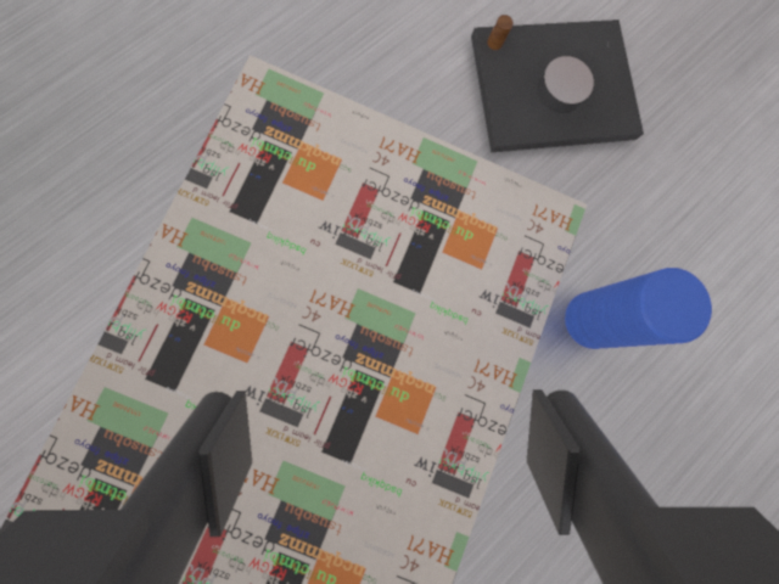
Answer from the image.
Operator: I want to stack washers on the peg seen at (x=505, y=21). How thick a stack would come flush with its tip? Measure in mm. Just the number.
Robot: 18
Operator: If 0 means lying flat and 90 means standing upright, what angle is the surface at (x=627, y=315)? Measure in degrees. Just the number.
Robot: 90
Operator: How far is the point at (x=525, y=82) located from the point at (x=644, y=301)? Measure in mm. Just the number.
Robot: 150
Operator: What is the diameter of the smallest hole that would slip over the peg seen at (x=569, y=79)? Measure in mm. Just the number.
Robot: 28
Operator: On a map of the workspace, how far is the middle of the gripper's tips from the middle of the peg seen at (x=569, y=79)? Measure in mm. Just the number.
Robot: 206
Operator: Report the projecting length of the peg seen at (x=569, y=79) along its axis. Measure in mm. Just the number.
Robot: 11
